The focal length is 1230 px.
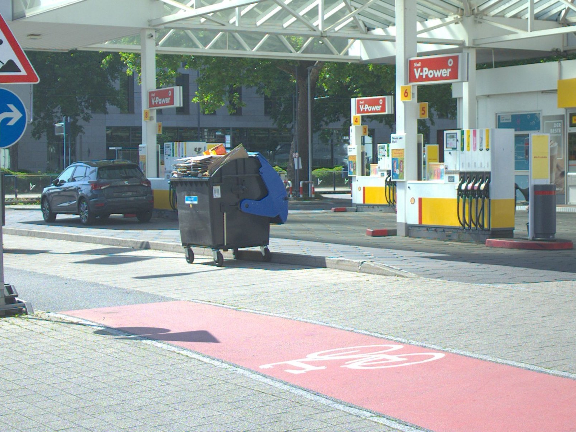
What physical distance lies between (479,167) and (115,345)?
1206 centimetres

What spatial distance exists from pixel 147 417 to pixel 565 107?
30.4 m

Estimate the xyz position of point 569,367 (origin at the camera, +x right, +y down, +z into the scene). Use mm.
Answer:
(1964, 1050, 8640)

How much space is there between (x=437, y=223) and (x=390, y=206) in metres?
12.4

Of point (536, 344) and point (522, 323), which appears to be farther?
point (522, 323)

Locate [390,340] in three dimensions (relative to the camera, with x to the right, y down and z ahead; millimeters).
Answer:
(843, 1016, 10154)

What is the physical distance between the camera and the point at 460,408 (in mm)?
7541

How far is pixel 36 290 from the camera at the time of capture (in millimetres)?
14460

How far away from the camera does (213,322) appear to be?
38.2 feet

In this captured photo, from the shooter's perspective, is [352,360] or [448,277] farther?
[448,277]

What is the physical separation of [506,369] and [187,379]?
226 cm

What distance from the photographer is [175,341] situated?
10.4 m

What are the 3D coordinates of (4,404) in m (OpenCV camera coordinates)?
(-1.89, 1.25, 8.23)

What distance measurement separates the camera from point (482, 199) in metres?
21.3

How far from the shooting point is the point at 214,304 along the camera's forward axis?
12.9 meters

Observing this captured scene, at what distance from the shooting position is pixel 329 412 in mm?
7511

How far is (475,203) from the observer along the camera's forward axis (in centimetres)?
2143

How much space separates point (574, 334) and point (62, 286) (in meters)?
6.97

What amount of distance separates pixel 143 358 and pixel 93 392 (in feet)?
4.04

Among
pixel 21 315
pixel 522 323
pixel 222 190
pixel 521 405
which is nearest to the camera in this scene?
pixel 521 405

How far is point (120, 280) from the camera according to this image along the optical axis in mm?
15251

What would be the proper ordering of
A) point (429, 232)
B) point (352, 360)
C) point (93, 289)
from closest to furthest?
point (352, 360) < point (93, 289) < point (429, 232)

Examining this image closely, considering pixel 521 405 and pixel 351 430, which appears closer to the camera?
pixel 351 430
